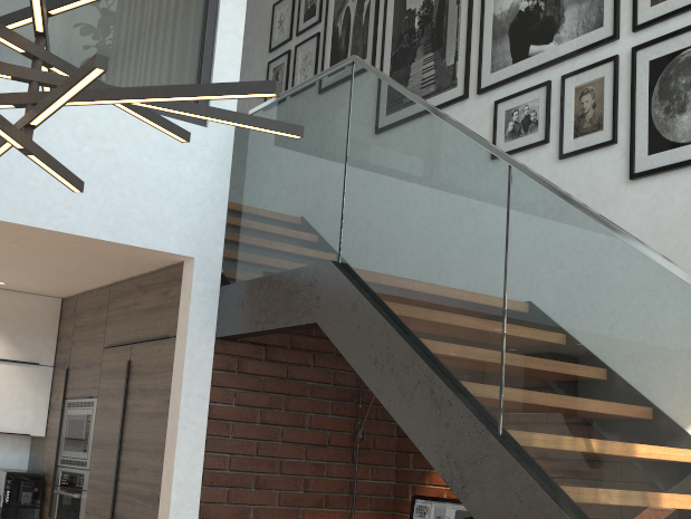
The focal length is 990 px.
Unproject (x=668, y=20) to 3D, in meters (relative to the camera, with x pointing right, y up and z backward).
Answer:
(1.46, 1.08, -4.52)

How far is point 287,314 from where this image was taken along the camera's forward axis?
4505 millimetres

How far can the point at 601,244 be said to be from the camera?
3070 millimetres

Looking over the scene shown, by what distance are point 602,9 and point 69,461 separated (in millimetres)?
4058

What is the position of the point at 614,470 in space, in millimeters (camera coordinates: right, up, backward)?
(780, -612, -2875)

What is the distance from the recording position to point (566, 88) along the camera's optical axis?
497 cm

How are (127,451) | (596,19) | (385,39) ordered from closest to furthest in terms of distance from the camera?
(596,19)
(127,451)
(385,39)

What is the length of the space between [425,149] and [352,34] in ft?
10.2

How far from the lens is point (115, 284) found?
597 cm

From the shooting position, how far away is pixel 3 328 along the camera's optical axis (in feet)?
21.4

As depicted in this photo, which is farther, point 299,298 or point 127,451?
point 127,451

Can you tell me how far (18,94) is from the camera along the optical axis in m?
2.05

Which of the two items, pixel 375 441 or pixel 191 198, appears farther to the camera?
pixel 375 441

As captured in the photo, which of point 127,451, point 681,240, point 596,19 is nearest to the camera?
point 681,240

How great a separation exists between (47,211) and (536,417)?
8.61 ft

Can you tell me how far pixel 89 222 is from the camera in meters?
4.78

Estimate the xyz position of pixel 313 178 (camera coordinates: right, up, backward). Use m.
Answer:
(-0.15, 0.38, -4.61)

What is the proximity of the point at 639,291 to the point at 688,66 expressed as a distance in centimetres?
184

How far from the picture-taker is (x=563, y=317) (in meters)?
3.15

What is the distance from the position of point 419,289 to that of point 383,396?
433 mm

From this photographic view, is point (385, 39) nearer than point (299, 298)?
No

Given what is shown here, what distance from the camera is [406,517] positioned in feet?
17.9

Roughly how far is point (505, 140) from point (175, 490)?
248 cm
